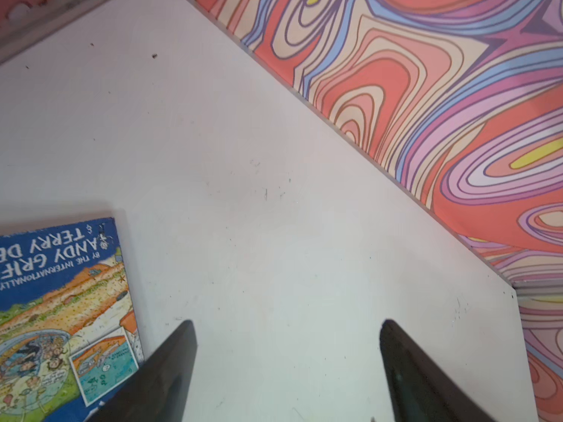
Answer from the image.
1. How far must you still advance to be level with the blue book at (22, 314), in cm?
~6.7 cm.
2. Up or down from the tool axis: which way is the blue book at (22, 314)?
Down.
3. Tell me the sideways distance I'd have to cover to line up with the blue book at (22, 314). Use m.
0.197 m left.
